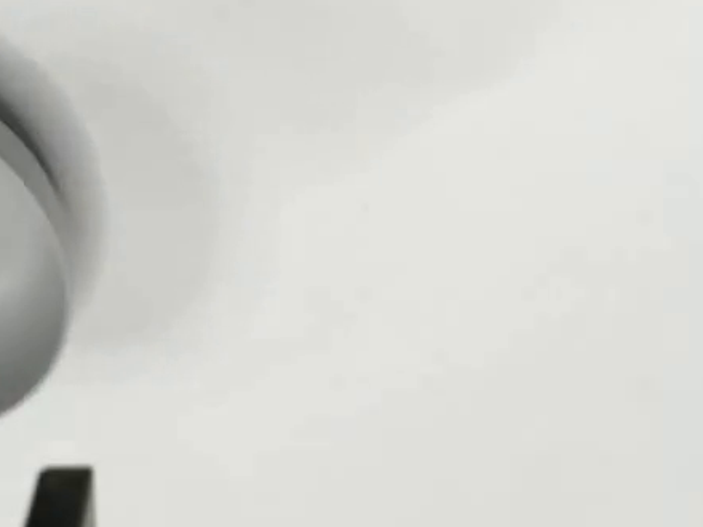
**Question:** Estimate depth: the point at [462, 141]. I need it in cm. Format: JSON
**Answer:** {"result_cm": 51.4}

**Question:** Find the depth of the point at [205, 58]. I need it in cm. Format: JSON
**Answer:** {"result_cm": 49.6}

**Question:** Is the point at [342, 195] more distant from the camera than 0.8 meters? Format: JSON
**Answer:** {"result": false}

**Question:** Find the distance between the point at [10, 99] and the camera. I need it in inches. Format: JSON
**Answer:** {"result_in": 20.0}

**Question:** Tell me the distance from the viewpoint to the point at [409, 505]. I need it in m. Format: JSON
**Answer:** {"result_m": 0.624}

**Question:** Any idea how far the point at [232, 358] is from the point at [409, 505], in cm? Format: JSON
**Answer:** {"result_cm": 13.0}

